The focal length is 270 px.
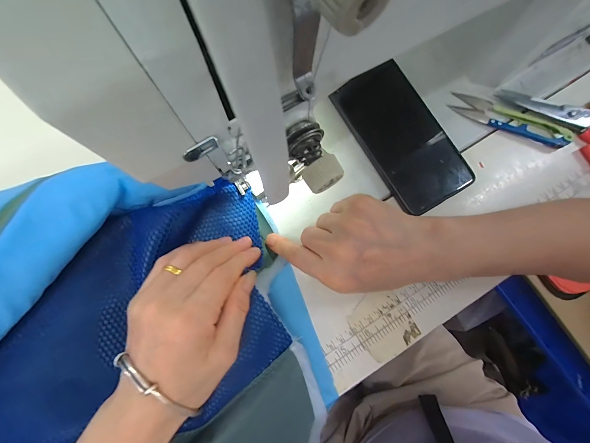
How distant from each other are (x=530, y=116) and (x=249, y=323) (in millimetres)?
342

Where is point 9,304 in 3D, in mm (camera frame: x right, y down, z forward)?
(-187, 54, 180)

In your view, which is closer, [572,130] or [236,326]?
[236,326]

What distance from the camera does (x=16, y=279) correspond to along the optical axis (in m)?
0.180

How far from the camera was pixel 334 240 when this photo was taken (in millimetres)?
195

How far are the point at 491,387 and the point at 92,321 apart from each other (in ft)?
1.722

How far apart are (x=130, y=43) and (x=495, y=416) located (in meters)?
0.520

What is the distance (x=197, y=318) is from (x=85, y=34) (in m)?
0.146

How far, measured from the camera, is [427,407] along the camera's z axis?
362 mm

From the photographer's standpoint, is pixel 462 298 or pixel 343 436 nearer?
pixel 462 298

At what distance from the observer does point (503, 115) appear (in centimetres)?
28.4

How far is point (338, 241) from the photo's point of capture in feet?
0.633

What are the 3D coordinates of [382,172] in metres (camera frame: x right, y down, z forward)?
(0.085, -0.047, 0.266)

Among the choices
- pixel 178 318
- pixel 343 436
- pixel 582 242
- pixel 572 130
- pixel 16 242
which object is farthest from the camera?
pixel 343 436

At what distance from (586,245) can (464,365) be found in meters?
0.279

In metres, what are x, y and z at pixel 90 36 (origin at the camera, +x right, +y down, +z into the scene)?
(-0.046, -0.042, 0.063)

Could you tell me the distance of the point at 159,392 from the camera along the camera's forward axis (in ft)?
0.543

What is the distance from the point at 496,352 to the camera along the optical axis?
0.785m

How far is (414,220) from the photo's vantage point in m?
0.207

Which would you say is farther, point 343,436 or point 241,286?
point 343,436

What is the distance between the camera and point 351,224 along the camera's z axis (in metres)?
0.191

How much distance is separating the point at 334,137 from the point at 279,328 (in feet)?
0.618

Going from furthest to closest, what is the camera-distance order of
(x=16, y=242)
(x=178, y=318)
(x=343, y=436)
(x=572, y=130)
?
(x=343, y=436), (x=572, y=130), (x=16, y=242), (x=178, y=318)
